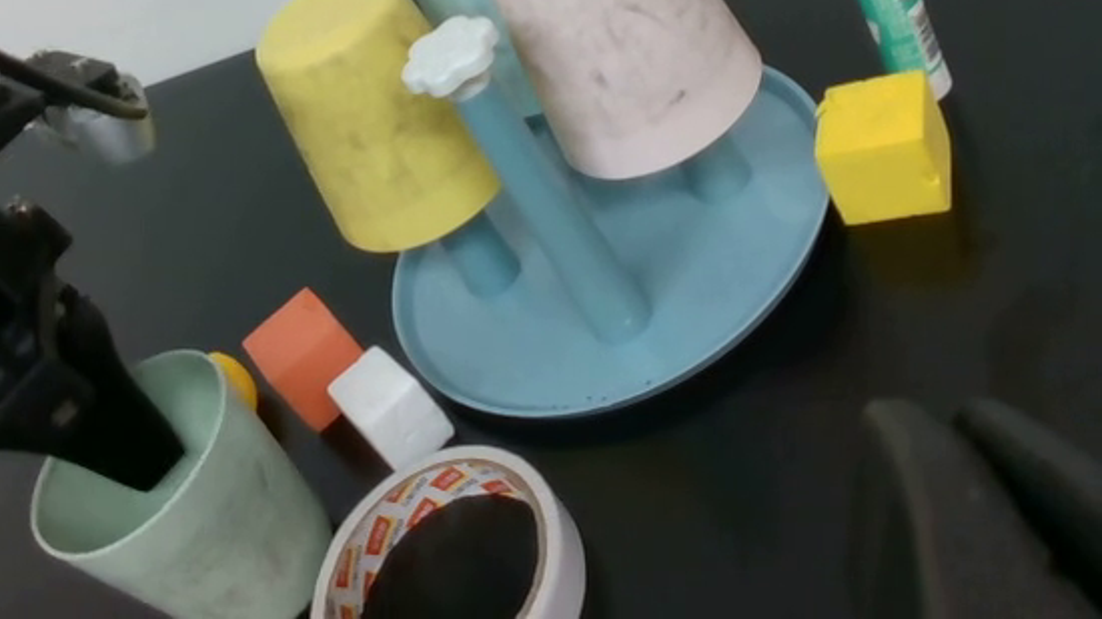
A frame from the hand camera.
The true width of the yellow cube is four centimetres.
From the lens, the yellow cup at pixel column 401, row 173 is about thirty-eight centimetres away.
